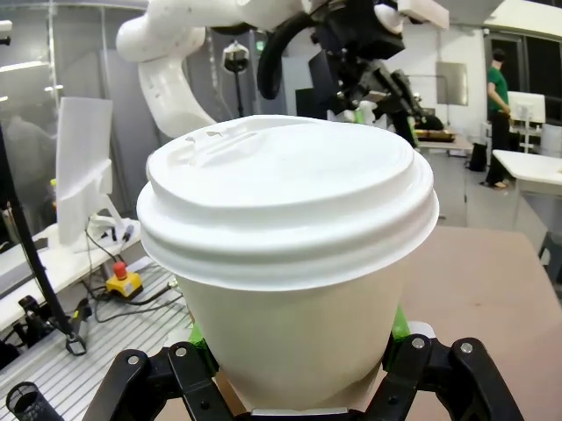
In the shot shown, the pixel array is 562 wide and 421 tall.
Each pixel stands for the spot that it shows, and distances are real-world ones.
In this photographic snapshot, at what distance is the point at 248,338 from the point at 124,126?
3449mm

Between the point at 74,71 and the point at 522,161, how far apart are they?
3424 millimetres

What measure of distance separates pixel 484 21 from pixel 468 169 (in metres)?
2.810

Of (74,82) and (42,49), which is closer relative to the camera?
(42,49)

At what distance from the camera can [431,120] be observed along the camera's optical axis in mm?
2061

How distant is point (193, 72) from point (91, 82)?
4.885 ft

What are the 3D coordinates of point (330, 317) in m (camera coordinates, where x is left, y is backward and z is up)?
(-0.011, -0.071, -0.023)

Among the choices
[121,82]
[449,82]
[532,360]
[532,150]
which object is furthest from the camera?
[449,82]

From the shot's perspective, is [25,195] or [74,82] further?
[74,82]

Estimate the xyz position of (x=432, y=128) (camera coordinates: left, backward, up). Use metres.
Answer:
(-1.063, -2.019, 0.628)

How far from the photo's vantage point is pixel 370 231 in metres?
0.062

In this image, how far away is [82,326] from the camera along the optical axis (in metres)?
0.675

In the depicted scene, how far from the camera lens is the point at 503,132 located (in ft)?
11.144

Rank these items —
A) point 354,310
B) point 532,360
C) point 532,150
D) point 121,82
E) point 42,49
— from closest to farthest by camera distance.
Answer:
point 354,310 < point 532,360 < point 42,49 < point 121,82 < point 532,150

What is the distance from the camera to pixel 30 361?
55.2 centimetres

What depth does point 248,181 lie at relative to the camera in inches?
2.84

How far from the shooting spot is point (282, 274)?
61 millimetres

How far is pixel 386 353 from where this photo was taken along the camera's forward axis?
0.345 feet

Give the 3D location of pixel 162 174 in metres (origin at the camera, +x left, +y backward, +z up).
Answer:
(0.030, -0.078, 0.011)

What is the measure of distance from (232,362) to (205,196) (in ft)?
0.176

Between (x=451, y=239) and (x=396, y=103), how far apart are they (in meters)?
0.461

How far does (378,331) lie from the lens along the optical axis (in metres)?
0.086

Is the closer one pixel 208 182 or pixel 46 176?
pixel 208 182
